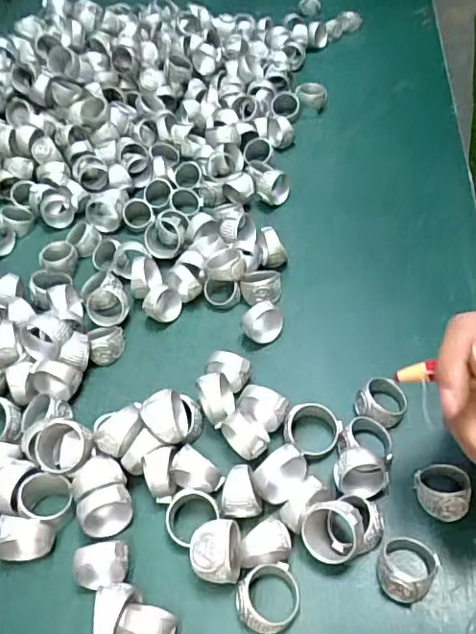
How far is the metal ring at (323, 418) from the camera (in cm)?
28.2
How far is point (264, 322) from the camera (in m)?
0.32
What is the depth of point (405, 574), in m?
0.23
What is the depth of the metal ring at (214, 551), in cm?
24.3
